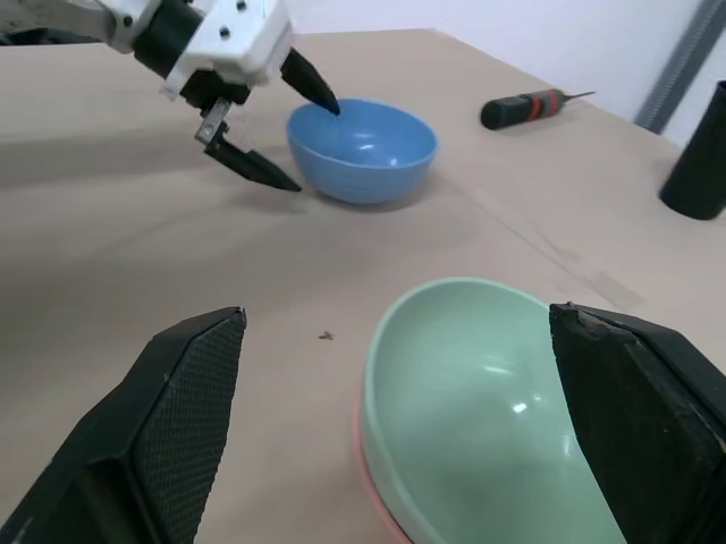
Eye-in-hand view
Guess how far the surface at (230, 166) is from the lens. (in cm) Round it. Looks like 33cm.
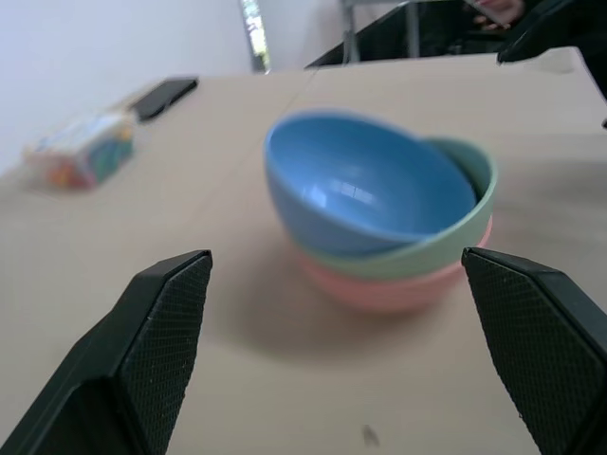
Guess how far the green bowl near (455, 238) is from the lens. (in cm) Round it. Looks like 19cm.
